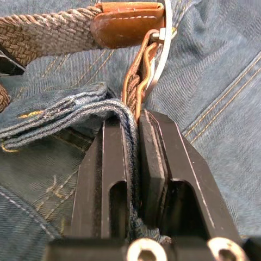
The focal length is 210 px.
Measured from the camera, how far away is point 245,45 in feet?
0.70

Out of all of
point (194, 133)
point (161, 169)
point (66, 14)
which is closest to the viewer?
point (161, 169)

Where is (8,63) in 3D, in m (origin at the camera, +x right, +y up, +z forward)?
(-0.077, 0.042, 0.129)

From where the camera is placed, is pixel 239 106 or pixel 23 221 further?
pixel 239 106

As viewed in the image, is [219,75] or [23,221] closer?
[23,221]

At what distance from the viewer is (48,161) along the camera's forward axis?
13.0 centimetres

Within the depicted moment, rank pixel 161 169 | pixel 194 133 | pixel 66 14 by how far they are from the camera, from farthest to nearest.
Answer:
1. pixel 194 133
2. pixel 66 14
3. pixel 161 169

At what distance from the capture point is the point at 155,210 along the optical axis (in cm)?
6.6

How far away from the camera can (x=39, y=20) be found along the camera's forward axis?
118 mm

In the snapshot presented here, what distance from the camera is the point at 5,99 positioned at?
0.14 metres

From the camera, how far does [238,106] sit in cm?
17.4

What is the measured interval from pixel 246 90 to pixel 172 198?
15.7cm

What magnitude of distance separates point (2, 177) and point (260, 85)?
0.688 ft

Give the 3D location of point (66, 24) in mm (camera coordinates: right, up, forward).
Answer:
(-37, 60, 118)

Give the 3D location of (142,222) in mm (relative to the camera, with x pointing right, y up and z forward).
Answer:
(4, -30, 71)

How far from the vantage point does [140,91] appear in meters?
0.09

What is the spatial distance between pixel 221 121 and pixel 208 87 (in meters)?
0.03

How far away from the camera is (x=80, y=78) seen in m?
0.18

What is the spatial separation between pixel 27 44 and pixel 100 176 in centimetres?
11.2

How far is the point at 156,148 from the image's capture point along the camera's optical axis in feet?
0.22

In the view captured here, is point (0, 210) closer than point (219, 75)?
Yes

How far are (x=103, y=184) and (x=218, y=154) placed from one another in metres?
0.12

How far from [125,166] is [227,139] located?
0.12 metres
